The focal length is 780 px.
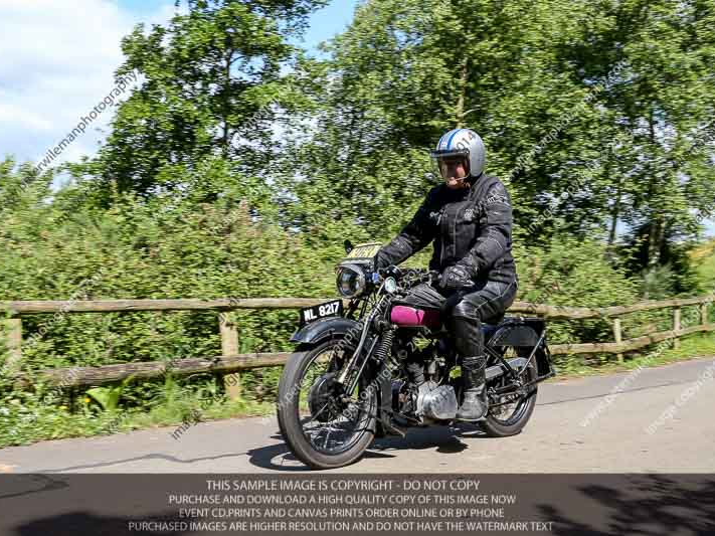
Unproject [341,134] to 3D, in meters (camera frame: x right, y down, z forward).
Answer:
(-0.58, -4.81, 28.10)

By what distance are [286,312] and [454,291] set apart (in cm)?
379

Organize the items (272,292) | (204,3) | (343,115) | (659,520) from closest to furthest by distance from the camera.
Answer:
(659,520), (272,292), (204,3), (343,115)

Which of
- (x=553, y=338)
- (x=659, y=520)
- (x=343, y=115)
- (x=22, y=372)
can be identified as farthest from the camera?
(x=343, y=115)

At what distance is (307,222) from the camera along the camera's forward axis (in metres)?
20.6

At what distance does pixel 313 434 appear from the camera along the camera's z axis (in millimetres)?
5429

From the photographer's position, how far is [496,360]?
6.55 metres

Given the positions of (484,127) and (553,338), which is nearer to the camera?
(553,338)

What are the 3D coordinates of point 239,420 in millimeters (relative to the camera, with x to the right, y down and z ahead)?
(-1132, 1470, 7496)

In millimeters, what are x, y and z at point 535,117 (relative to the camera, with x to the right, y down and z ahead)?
(5924, -5023, 26147)

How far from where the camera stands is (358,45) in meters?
28.9

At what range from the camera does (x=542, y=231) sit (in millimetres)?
25963

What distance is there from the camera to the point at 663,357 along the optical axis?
46.8ft

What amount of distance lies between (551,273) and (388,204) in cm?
982

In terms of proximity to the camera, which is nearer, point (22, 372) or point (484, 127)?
point (22, 372)

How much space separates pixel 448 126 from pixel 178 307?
19808 millimetres

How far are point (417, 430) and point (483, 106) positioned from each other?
21275mm

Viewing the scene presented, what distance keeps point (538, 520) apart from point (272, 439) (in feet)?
8.96

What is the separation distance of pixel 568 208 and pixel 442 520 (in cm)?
2325

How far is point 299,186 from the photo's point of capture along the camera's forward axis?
78.3 feet

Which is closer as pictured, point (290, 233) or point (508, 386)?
point (508, 386)

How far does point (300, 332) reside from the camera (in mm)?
5236

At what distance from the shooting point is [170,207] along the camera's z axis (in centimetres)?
1197
